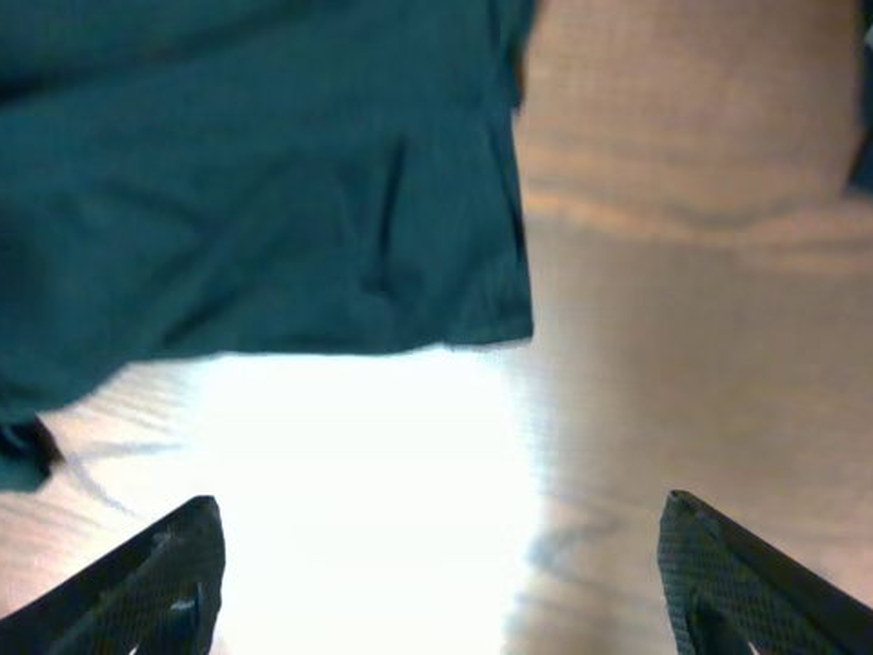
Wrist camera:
Distance from the jaw tips to the black fabric at [177, 179] along the approach axis? [millimeters] -> 293
Distance and direction, both horizontal and vertical, from the gripper's aim to the black fabric at [177, 179]? [millimeters] Count right and up as positive. -> -161, +3
